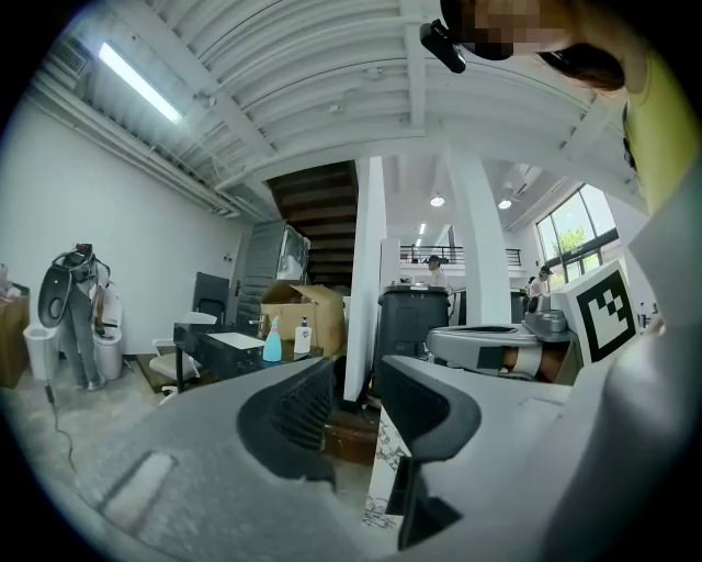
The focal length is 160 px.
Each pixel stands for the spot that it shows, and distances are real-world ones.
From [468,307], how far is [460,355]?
3.621 ft

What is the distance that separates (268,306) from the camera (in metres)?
1.167

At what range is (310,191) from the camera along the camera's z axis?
83.81 inches

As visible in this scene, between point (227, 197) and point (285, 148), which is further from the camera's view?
point (227, 197)

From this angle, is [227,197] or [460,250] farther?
[460,250]

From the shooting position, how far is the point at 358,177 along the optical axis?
1.926 m

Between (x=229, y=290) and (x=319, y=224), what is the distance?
2.147 metres

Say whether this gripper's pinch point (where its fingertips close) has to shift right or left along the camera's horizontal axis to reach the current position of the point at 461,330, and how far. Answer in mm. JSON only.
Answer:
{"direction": "right", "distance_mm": 102}

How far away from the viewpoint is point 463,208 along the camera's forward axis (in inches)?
41.03

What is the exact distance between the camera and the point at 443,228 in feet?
23.587

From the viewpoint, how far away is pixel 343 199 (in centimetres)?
207.2

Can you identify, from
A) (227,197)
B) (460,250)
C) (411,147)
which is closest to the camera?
(411,147)

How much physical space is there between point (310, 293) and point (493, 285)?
1.189m

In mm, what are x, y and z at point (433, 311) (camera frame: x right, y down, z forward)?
(610, 250, 1180)

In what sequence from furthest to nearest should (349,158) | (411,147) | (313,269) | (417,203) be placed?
(417,203), (313,269), (349,158), (411,147)

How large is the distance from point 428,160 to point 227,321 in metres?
6.198

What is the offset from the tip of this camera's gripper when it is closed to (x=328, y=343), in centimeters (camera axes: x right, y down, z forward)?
(-18.7, 40.6, 101.4)

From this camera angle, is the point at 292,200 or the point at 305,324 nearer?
the point at 305,324

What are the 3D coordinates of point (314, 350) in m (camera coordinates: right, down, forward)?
(-0.235, 0.429, 0.923)

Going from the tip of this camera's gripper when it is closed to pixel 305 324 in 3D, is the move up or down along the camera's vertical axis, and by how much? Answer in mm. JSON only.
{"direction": "down", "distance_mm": 204}

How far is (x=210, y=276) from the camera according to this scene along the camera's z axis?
2.212m

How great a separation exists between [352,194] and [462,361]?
2182 mm

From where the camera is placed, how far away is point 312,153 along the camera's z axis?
146.3cm

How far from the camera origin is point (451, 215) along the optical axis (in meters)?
6.159

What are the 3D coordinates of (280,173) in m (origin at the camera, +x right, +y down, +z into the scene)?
(-0.906, -1.290, 1.747)

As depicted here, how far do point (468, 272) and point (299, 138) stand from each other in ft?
6.976

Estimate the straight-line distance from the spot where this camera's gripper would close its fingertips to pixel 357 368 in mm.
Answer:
1199
